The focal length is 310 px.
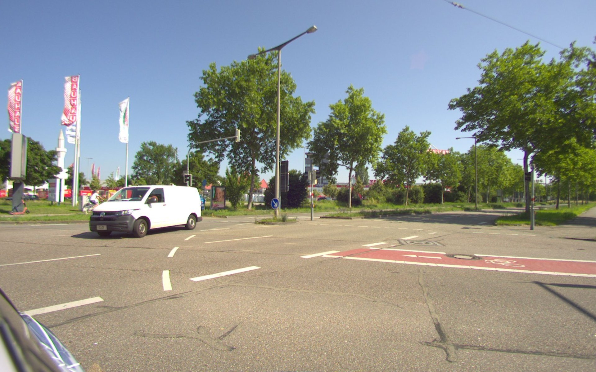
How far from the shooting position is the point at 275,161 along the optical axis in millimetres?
32091

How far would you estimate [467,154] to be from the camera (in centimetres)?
6779

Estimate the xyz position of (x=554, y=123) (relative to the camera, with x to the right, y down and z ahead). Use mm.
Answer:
(15628, -3569, 18549)

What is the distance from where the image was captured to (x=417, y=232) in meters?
16.2

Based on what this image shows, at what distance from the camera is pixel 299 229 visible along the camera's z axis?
1604 centimetres

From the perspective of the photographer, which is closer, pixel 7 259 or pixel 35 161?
pixel 7 259

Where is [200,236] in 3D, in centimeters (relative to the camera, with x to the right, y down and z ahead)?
(-389, 212, 1304)

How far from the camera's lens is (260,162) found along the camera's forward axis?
32242mm

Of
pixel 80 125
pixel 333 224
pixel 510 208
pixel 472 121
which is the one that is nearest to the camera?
pixel 333 224

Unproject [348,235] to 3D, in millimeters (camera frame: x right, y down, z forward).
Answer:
(2511, 2232, 14086)

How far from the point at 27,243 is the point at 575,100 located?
93.2 ft

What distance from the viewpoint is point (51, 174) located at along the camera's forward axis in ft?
135

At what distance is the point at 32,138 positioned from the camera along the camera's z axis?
1612 inches

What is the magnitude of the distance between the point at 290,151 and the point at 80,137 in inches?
852

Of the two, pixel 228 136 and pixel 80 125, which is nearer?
pixel 228 136

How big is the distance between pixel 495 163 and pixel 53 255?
286ft

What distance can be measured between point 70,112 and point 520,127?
115 feet

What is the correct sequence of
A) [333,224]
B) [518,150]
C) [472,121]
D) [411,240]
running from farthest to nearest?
[472,121] → [518,150] → [333,224] → [411,240]

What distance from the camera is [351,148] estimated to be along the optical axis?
3455 centimetres

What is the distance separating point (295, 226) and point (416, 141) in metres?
36.3

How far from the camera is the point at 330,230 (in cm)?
1594

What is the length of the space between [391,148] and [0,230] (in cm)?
4432

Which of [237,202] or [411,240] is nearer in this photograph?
[411,240]
